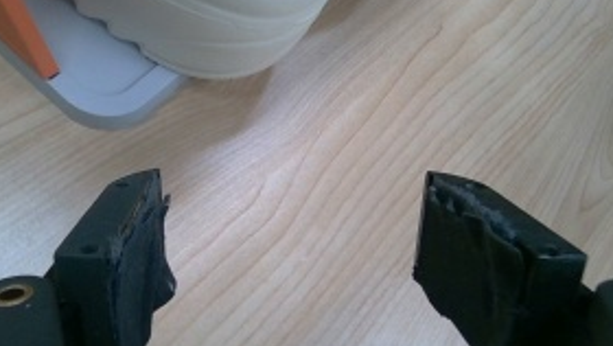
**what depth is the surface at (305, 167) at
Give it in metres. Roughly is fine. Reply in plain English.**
About 0.22 metres from the camera.

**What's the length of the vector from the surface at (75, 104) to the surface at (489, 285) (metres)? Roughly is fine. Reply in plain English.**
0.16 metres

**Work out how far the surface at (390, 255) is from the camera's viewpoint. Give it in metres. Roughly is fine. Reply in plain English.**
The surface at (390, 255) sits about 0.22 metres away.

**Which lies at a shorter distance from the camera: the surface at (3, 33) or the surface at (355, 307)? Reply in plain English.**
The surface at (3, 33) is closest.

